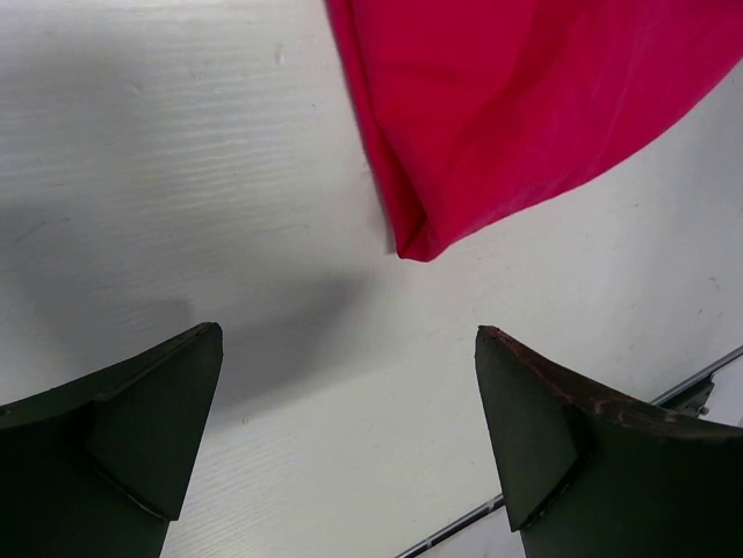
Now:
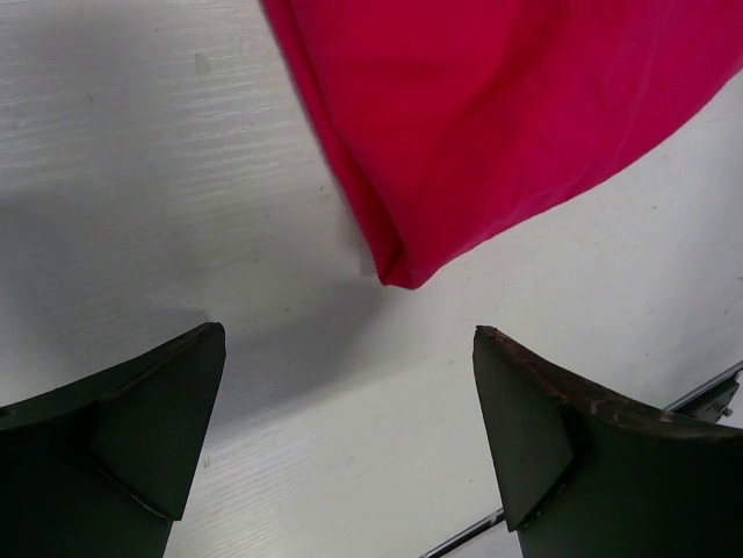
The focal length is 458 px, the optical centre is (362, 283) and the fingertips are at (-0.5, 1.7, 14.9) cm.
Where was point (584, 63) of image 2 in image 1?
[579, 74]
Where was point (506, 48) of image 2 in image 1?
[515, 60]
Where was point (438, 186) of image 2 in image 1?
[456, 173]
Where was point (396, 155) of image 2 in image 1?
[423, 145]
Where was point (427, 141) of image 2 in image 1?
[449, 134]
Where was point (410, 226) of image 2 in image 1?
[432, 206]
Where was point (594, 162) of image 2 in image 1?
[581, 162]
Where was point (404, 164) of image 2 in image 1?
[429, 153]
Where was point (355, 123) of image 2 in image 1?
[392, 117]
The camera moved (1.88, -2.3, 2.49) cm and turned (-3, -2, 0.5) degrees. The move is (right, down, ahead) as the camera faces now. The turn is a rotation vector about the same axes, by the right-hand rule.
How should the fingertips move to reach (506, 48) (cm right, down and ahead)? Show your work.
Same point in image 1: (515, 60)
Lens distortion: small
Without the rotation = (515, 60) rotated by (3, 2, -0.5) degrees = (535, 25)
Parallax in x = 535 - 506 = 29 px
Pixels from centre = 535 - 362 = 173 px
Depth = (focal length × move right - pixels from centre × move ahead) / parallax = (458 × 1.88 - 173 × 2.49) / 29 = (861.04 - 430.77) / 29 = 430.27 / 29 = 14.8 cm
Right of the camera = (x - centre x) × depth / focal length = (506 - 362) × 14.8 / 458 = 4.7 cm
Down from the camera = (y - centre y) × depth / focal length = (48 - 283) × 14.8 / 458 = -7.6 cm
Offset = (right, down, depth) - fingertips = (4.7, -7.6, 14.8) - (-0.5, 1.7, 14.9) = (5.2, -9.3, -0.1) cm
Is that point where the fingertips would close? no
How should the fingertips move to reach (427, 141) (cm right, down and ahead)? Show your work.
Same point in image 1: (449, 134)
Lens distortion: small
Without the rotation = (449, 134) rotated by (3, 2, -0.5) degrees = (466, 105)
Parallax in x = 466 - 427 = 39 px
Pixels from centre = 466 - 362 = 104 px
Depth = (focal length × move right - pixels from centre × move ahead) / parallax = (458 × 1.88 - 104 × 2.49) / 39 = (861.04 - 258.96) / 39 = 602.08 / 39 = 15.4 cm
Right of the camera = (x - centre x) × depth / focal length = (427 - 362) × 15.4 / 458 = 2.2 cm
Down from the camera = (y - centre y) × depth / focal length = (141 - 283) × 15.4 / 458 = -4.8 cm
Offset = (right, down, depth) - fingertips = (2.2, -4.8, 15.4) - (-0.5, 1.7, 14.9) = (2.7, -6.5, 0.5) cm
Is that point where the fingertips would close? no
